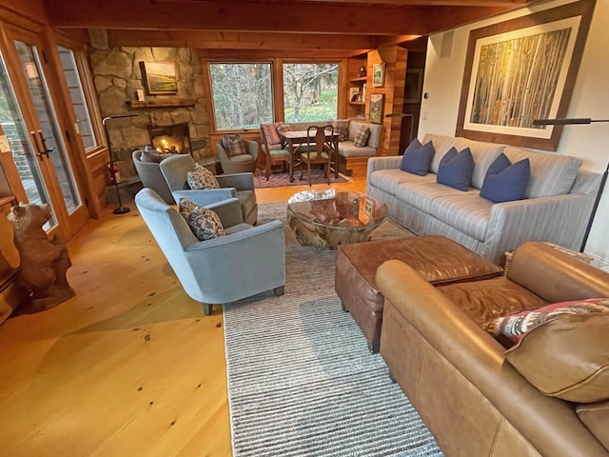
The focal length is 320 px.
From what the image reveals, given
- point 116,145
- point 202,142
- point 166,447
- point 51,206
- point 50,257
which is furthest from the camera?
point 202,142

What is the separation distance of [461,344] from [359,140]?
545cm

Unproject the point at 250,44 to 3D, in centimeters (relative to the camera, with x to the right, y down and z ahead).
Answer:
(-90, -309, 545)

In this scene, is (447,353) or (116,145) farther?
(116,145)

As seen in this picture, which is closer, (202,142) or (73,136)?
(73,136)

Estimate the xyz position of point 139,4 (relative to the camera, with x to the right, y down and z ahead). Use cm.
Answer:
(-177, -240, 348)

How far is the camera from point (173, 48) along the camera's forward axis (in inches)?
213

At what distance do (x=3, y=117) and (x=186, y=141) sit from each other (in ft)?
11.5

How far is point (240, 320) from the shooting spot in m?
2.16

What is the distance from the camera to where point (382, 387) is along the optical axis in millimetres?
1662

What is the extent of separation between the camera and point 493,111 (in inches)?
136

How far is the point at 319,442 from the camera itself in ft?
4.61

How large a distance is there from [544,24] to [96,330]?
4.31 m

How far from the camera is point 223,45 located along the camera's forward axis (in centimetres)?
538

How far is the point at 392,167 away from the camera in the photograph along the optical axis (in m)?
4.17

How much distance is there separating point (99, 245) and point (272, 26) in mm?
3158

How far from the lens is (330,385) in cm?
168

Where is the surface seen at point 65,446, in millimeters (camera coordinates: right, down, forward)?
(-1043, 948, 1416)

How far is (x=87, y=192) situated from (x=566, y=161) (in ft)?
16.3

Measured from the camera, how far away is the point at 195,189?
3.01 meters

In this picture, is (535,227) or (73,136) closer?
(535,227)

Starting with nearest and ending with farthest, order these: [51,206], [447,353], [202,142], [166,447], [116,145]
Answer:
[447,353]
[166,447]
[51,206]
[116,145]
[202,142]

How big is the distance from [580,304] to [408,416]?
91 centimetres
